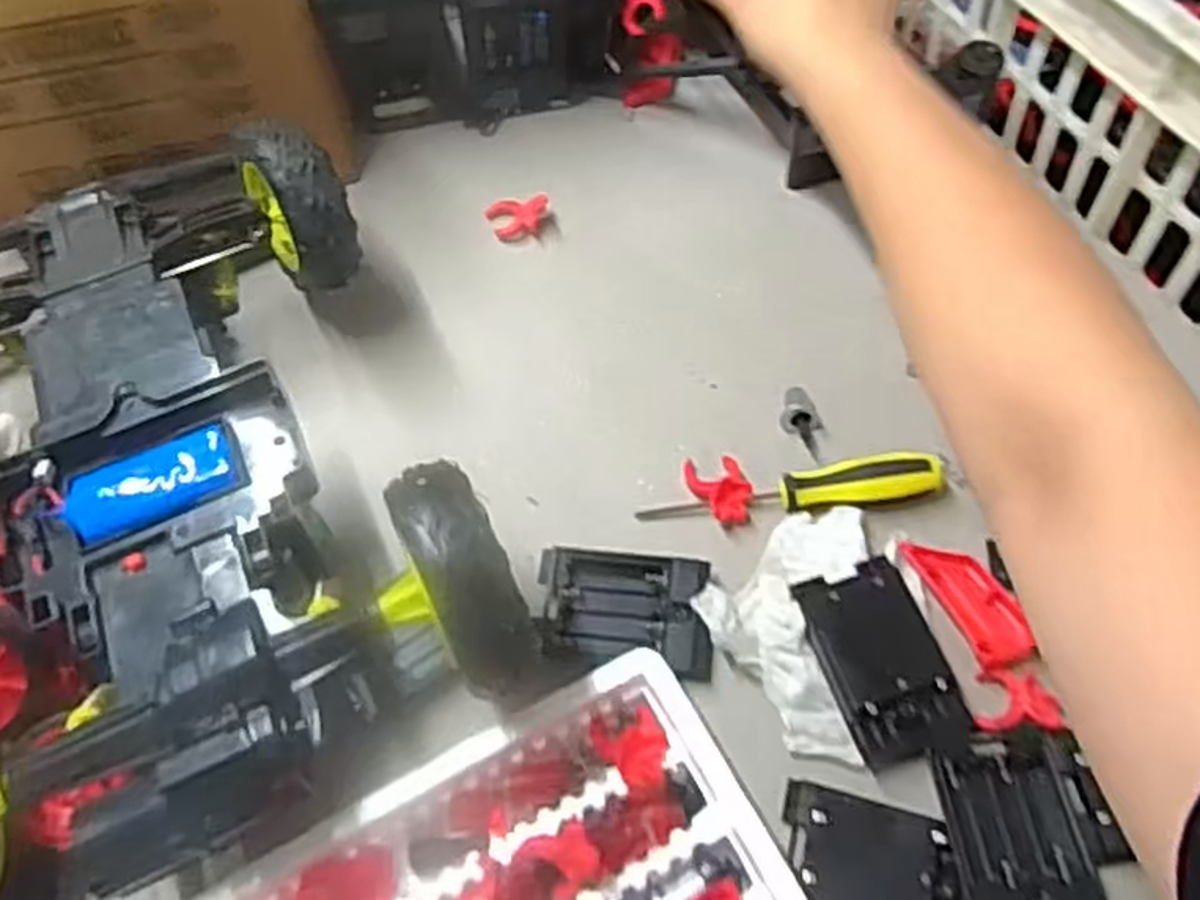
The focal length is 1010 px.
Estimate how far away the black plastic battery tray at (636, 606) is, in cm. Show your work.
Endpoints: (539, 630), (709, 630)
Physical size ≈ 8.1 cm
Apparent size = 709 - 539 = 170 px
Depth = focal length * physical size / apparent size = 1010 * 8.1 / 170 = 48.1 cm
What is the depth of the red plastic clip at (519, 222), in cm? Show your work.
Endpoints: (487, 224), (555, 214)
Physical size ≈ 4.3 cm
Apparent size = sqrt((555 - 487)^2 + (224 - 214)^2) = 69 px
Depth = focal length * physical size / apparent size = 1010 * 4.3 / 69 = 62.9 cm
